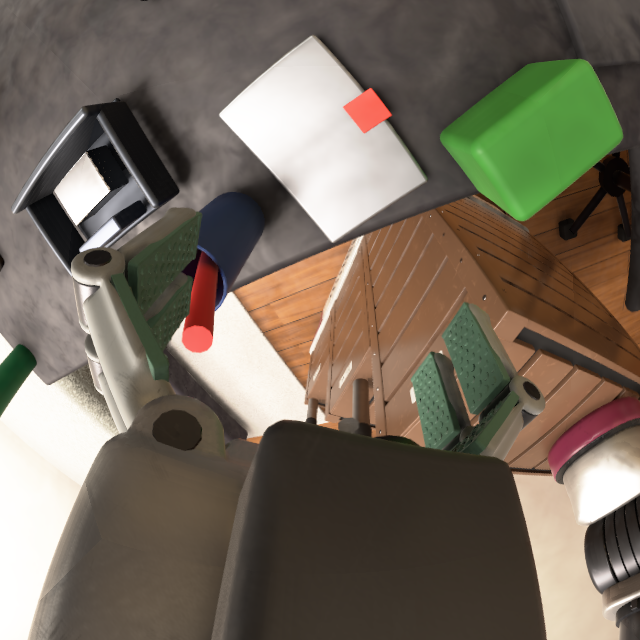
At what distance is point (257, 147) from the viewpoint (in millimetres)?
273

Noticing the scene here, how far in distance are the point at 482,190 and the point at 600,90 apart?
150 millimetres

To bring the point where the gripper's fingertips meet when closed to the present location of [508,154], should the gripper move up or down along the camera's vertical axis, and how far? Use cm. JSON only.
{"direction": "up", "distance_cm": 11.1}

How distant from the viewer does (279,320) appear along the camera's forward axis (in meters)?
1.351

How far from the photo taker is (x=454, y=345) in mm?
127

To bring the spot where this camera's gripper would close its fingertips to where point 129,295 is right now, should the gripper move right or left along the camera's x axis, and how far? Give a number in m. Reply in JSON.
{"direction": "left", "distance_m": 0.046}

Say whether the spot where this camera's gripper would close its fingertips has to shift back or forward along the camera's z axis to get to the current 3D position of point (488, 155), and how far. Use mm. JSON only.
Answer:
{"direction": "forward", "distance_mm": 49}

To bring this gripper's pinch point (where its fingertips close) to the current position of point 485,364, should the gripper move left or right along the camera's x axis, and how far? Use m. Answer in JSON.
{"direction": "right", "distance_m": 0.058}

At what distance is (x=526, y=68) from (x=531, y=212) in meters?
0.151

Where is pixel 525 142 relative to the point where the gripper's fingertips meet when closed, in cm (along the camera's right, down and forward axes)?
(14.5, -12.0, 3.7)

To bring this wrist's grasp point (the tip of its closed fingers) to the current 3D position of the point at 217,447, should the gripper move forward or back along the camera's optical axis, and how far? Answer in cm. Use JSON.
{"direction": "back", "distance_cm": 8.9}

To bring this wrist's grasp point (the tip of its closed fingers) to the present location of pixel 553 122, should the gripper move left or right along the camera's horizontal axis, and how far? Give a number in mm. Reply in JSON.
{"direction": "right", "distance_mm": 168}

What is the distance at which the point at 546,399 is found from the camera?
12.26 inches

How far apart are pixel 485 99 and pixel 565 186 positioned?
4.28 inches

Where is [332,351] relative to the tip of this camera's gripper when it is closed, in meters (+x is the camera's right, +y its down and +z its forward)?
(0.033, 0.091, 0.736)

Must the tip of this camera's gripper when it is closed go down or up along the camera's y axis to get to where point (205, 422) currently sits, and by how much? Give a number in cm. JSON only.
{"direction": "down", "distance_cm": 2.3}

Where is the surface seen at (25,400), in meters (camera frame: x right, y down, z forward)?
(-1.409, 0.385, 1.058)

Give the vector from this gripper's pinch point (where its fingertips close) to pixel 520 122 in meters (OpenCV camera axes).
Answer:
(0.139, -0.132, 0.029)

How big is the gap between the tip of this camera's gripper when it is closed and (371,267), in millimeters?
633

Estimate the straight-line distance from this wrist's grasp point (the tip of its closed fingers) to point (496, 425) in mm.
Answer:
84
